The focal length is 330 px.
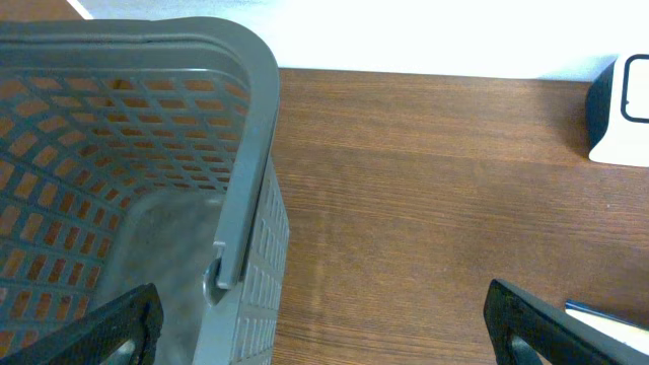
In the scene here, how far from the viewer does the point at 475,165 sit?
469mm

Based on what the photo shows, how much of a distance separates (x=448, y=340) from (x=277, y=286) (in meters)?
0.210

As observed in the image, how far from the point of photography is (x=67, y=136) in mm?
380

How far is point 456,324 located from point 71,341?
16.01 inches

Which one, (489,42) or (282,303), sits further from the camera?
(489,42)

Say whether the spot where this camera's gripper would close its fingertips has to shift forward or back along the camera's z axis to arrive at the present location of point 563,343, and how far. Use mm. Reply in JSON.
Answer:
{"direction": "back", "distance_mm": 31}

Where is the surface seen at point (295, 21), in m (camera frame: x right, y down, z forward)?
(-0.046, -0.247, 0.500)

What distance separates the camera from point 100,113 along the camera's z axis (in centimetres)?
34.4

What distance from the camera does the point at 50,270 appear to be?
37.2 cm

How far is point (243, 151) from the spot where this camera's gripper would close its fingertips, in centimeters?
12.6

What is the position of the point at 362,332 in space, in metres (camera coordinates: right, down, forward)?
(0.044, 0.180, 0.397)

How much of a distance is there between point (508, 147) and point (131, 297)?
50.7 cm

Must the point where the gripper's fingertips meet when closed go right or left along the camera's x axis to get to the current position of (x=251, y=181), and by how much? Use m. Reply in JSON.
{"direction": "left", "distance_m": 0.041}

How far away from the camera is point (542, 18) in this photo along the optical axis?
16.81 inches

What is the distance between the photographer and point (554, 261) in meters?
0.405

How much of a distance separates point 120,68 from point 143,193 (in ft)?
0.887

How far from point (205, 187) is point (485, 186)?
0.398 metres

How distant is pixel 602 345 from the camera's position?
0.061 m

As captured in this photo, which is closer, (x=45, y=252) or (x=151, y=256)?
(x=45, y=252)

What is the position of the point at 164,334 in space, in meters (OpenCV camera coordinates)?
(-0.211, 0.197, 0.427)

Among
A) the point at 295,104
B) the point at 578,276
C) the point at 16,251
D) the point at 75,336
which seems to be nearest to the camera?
the point at 75,336

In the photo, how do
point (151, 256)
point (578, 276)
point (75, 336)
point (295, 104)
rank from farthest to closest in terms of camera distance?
point (295, 104) > point (151, 256) > point (578, 276) > point (75, 336)

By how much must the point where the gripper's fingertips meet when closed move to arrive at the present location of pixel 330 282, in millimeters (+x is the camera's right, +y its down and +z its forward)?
(7, 94, 331)

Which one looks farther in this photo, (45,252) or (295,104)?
(295,104)

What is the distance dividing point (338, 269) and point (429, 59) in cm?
35.6

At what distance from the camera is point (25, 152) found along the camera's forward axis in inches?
13.35

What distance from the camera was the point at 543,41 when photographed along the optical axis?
0.458 metres
